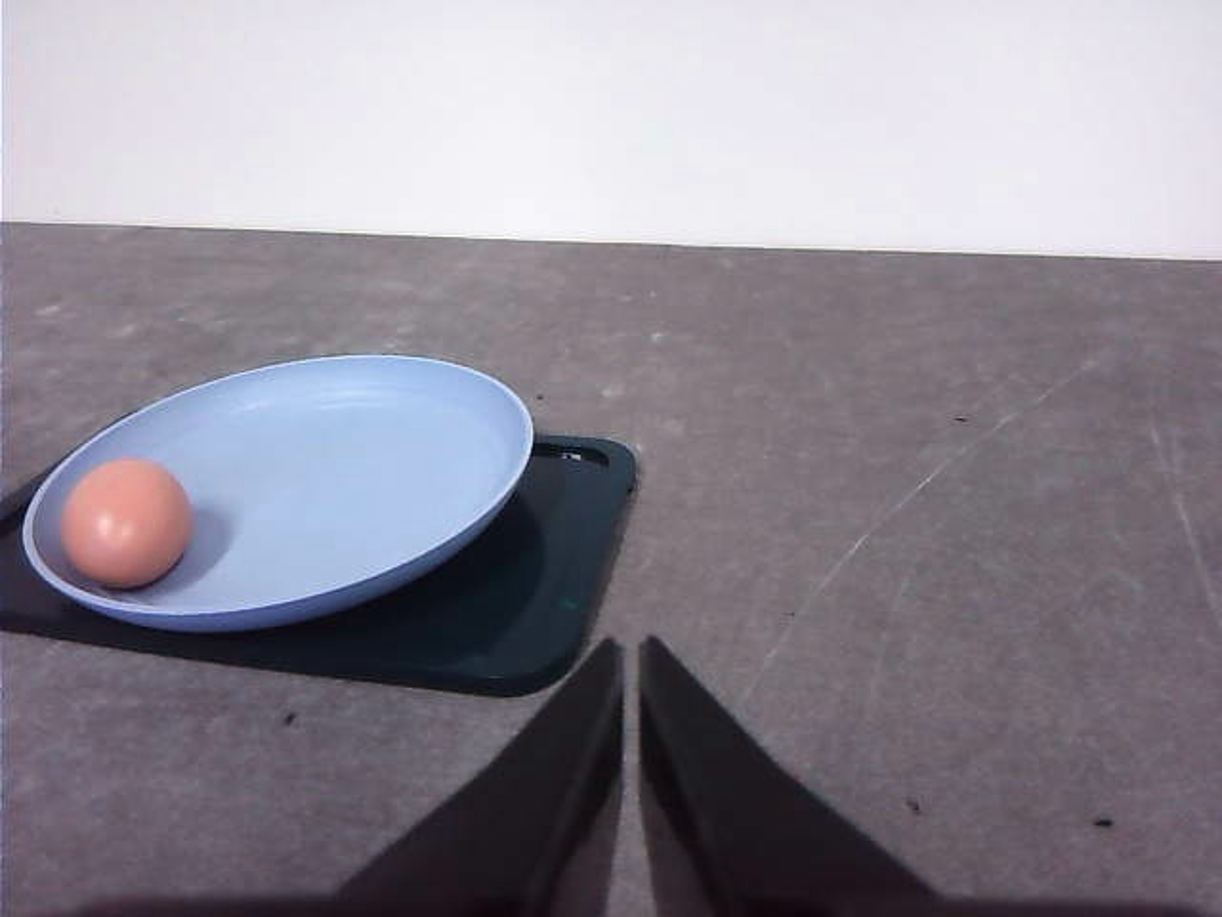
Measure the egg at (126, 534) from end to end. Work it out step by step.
Real size ≈ 5.2 cm
Edges: (126, 457), (126, 587)
Size in the image = 587 − 457 = 130 px
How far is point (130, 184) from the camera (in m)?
0.767
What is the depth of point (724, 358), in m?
0.526
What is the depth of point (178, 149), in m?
0.745
